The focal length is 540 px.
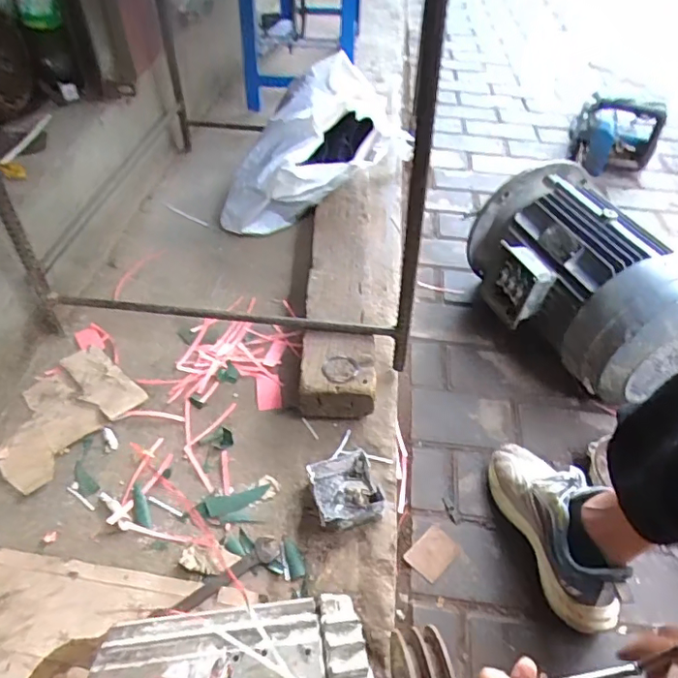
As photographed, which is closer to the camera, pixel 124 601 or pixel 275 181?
pixel 124 601

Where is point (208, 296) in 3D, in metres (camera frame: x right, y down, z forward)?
(-0.222, -0.072, 0.923)

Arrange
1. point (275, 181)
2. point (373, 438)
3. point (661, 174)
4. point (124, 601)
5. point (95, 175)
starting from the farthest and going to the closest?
point (661, 174) → point (95, 175) → point (275, 181) → point (373, 438) → point (124, 601)

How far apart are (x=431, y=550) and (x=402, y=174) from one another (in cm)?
78.8

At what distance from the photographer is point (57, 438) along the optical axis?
702 mm

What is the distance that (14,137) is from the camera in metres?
0.919

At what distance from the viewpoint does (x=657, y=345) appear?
2.699 ft

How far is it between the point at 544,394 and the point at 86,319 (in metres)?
0.804

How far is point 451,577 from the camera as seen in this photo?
0.765m

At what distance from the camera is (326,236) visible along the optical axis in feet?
3.058

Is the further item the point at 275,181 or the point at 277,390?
the point at 275,181

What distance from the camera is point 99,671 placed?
37.0 centimetres

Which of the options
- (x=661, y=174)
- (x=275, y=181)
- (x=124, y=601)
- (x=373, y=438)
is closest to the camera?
(x=124, y=601)

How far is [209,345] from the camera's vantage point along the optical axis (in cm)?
81.9

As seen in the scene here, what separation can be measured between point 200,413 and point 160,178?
29.58 inches

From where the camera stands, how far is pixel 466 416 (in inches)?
37.94

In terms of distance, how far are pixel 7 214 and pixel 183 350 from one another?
28.8 centimetres

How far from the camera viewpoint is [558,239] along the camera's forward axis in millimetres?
959

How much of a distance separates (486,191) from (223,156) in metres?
0.770

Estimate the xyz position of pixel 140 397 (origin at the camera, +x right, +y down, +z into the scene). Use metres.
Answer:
(-0.270, 0.080, 0.739)

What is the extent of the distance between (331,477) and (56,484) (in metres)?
0.331

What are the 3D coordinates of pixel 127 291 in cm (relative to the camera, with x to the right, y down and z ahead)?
(-35.9, -8.1, 91.8)
